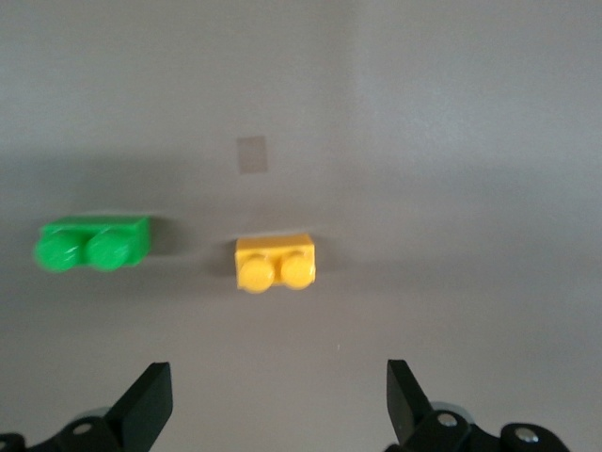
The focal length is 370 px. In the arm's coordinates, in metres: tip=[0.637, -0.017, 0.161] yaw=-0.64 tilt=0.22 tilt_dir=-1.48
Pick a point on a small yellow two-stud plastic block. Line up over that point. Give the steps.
Small yellow two-stud plastic block: at (268, 261)
Spot straight below the gripper: (266, 270)
Gap right in the image ≈ 0.002 m
Gap up in the image ≈ 0.005 m
Image right, in the arm's axes = (cos(yaw), sin(yaw)) = (cos(-0.64), sin(-0.64)) = (0.802, -0.597)
Image up, in the arm's axes = (-sin(yaw), cos(yaw)) = (0.597, 0.802)
Move = gap right × image right + gap up × image up = 0.002 × (0.802, -0.597) + 0.005 × (0.597, 0.802) = (0.005, 0.003) m
Target = tip + move = (0.637, -0.017) + (0.005, 0.003) = (0.642, -0.014) m
Length of the move = √(0.005² + 0.003²) = 0.006 m
Lined up to begin with (within 0.02 m)? 0.006 < 0.02, so yes
